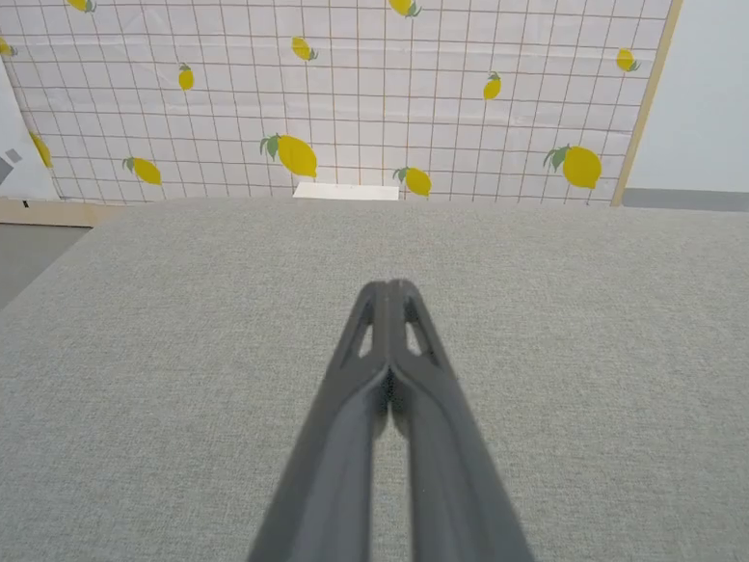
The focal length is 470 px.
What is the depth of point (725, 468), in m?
0.23
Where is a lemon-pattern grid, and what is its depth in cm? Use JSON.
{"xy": [245, 64], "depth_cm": 89.9}
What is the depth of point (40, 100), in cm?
96.8
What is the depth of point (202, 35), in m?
0.87
